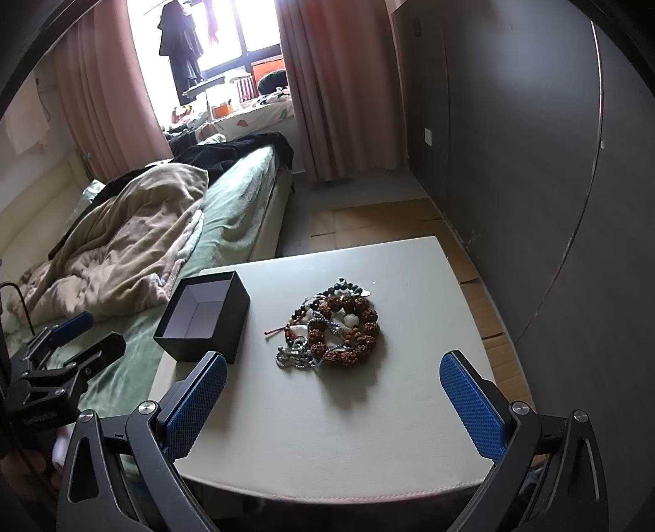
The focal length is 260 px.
The table at (370, 410) is at a depth of 22.1 centimetres.
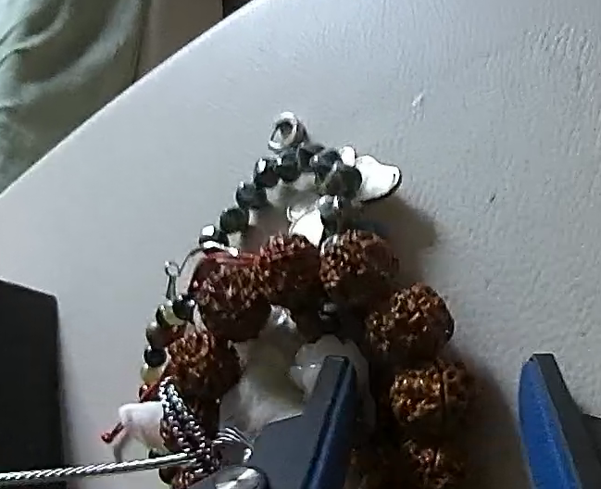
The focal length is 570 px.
The spot at (484, 458) is at a depth of 11.9 centimetres.
